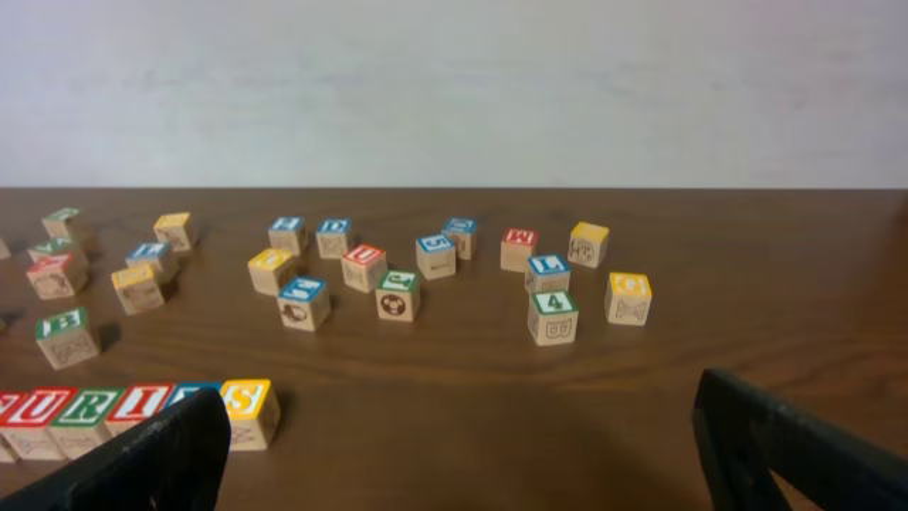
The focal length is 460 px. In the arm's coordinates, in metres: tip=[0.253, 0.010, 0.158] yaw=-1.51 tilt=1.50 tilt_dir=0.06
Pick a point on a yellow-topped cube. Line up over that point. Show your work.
Yellow-topped cube: at (588, 243)
Where the gripper would land: below the image
Error right in the image ≈ 0.127 m
Error up in the image ≈ 0.324 m
Image right, in the arm's axes = (cos(yaw), sin(yaw)) = (cos(-1.51), sin(-1.51)) = (0.061, -0.998)
Image up, in the arm's axes = (-sin(yaw), cos(yaw)) = (0.998, 0.061)
Move = error right × image right + error up × image up = 0.127 × (0.061, -0.998) + 0.324 × (0.998, 0.061) = (0.331, -0.107) m
Goal = tip + move = (0.253, 0.010) + (0.331, -0.107) = (0.584, -0.097) m
Distance to move = √(0.331² + (-0.107)²) = 0.348 m
Lined up before the move (within 0.02 m)? 0.348 ≥ 0.02, so no
